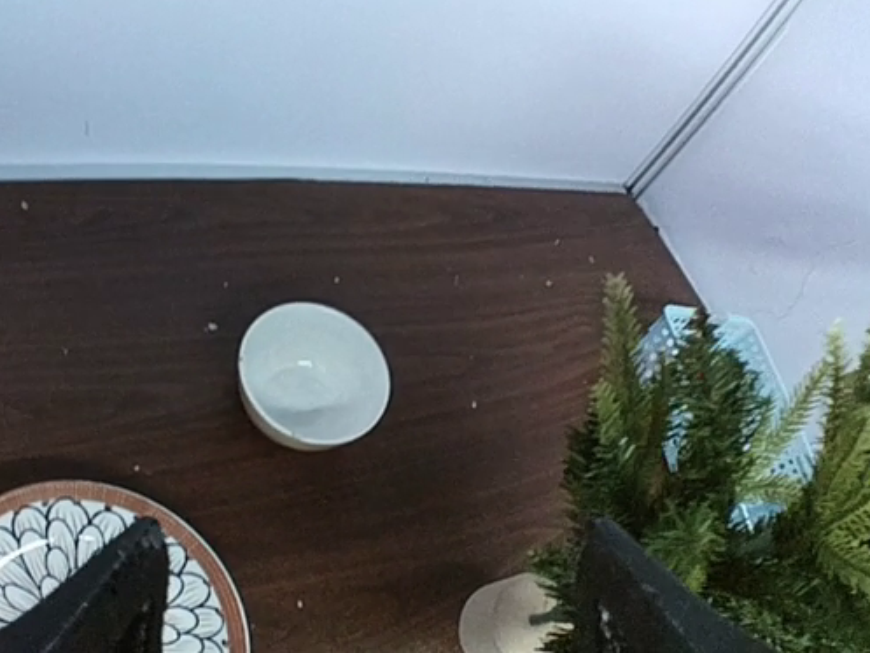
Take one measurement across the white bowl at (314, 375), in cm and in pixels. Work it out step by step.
True size ~ 11.4 cm
Edges: (240, 385), (388, 364)
Apparent size = sqrt((388 - 240)**2 + (385 - 364)**2) = 149 px
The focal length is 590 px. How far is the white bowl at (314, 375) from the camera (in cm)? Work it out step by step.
Depth = focal length * true size / apparent size = 590 * 11.4 / 149 = 45.1 cm
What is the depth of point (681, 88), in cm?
81.6
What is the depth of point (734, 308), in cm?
83.7
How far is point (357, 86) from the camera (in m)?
0.614
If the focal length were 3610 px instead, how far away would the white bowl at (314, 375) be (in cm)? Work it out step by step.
Depth = focal length * true size / apparent size = 3610 * 11.4 / 149 = 276.2 cm
